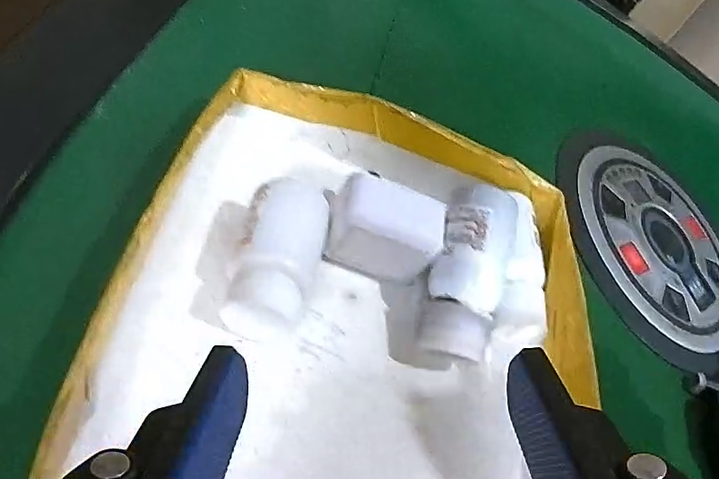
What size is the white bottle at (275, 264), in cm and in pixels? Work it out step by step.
Real size ≈ 6.6 cm
Edge pixels: (255, 337), (300, 181)
Size in pixels = √((300 - 255)² + (337 - 181)²) = 162 px
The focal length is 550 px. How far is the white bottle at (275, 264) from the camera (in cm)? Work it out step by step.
Distance = focal length · real size / size in pixels = 550 · 6.6 / 162 = 22.4 cm
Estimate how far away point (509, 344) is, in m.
0.255
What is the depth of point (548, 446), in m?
0.088
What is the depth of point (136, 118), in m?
0.253
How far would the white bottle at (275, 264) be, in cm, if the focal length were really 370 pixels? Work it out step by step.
Distance = focal length · real size / size in pixels = 370 · 6.6 / 162 = 15.1 cm
